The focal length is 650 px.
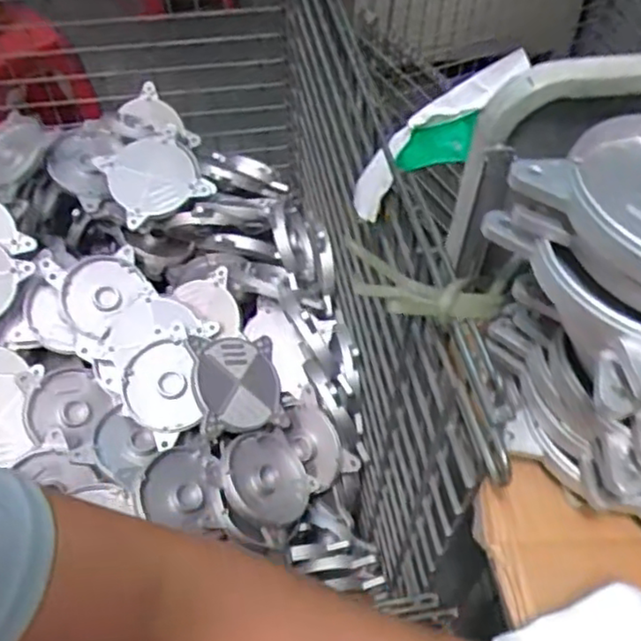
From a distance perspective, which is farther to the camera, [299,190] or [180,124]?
[299,190]

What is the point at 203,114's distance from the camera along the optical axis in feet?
4.105

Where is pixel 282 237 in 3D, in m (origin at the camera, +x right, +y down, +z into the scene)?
(-0.058, -0.128, 1.011)

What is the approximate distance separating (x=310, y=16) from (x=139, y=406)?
595 millimetres

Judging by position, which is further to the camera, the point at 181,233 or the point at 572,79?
the point at 181,233

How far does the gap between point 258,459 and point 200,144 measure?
63.4 cm

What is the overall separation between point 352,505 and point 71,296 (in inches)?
21.43

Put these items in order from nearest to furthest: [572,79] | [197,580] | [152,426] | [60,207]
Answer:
1. [197,580]
2. [572,79]
3. [152,426]
4. [60,207]

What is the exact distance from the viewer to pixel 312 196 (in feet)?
4.241

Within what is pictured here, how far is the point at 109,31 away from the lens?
1039 mm

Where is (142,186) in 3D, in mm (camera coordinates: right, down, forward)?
(-284, -213, 1037)

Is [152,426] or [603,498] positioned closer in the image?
[603,498]

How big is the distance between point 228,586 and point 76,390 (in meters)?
0.718

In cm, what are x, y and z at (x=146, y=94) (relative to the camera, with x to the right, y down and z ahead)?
(-32.0, -41.4, 119.3)

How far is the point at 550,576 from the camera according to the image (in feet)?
1.445

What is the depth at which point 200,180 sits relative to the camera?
41.44 inches

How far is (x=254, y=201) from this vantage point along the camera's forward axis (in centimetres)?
114.0

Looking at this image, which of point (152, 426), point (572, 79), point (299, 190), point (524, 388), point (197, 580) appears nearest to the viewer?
point (197, 580)

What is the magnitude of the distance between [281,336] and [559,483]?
623 mm

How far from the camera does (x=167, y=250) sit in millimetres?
1112

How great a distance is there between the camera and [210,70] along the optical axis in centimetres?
118.4

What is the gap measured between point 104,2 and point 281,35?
0.298 metres

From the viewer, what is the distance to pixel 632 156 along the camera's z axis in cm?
39.1
